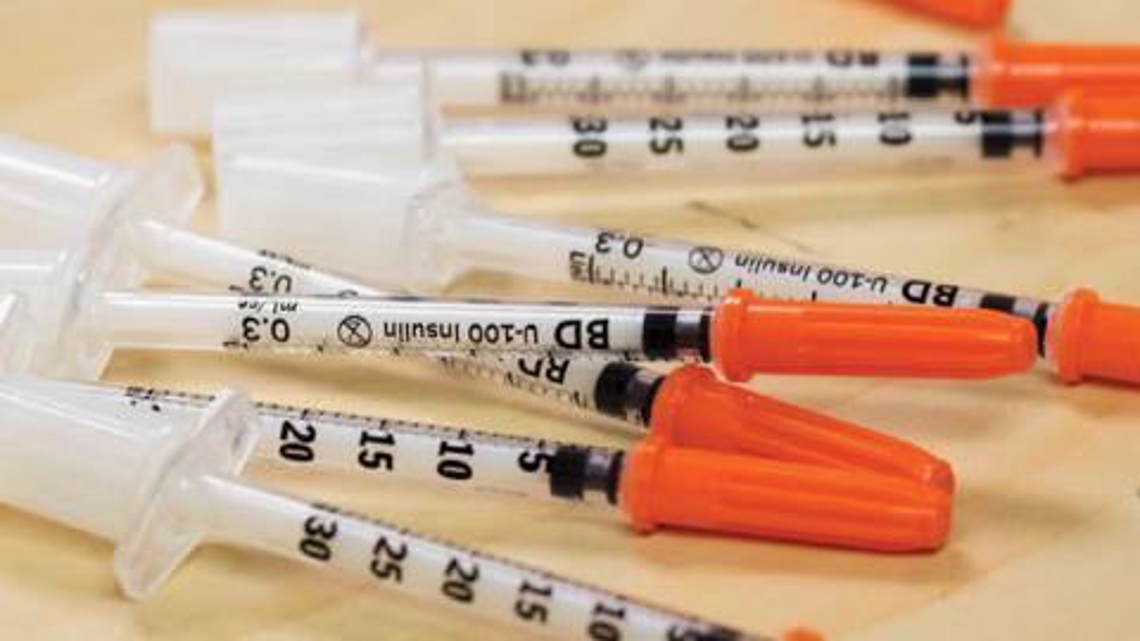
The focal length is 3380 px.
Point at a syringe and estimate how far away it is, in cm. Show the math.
Pixel: (597, 471)
Endpoints: (70, 385), (946, 521)
Size in the image = √((946 - 70)² + (521 - 385)²) = 886 px
Real size ≈ 7.8 cm
Distance from the camera = focal length × real size / size in the image = 3380 × 7.8 / 886 = 29.8 cm
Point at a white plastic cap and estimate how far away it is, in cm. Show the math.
Pixel: (343, 214)
Endpoints: (219, 188), (440, 233)
Size in the image = √((440 - 219)² + (233 - 188)²) = 226 px
Real size ≈ 2.2 cm
Distance from the camera = focal length × real size / size in the image = 3380 × 2.2 / 226 = 32.9 cm
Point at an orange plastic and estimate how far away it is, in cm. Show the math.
Pixel: (780, 499)
Endpoints: (623, 480), (948, 521)
Size in the image = √((948 - 623)² + (521 - 480)²) = 328 px
Real size ≈ 2.8 cm
Distance from the camera = focal length × real size / size in the image = 3380 × 2.8 / 328 = 28.9 cm
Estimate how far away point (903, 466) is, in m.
0.297
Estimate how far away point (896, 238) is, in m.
0.338
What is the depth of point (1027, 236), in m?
0.337
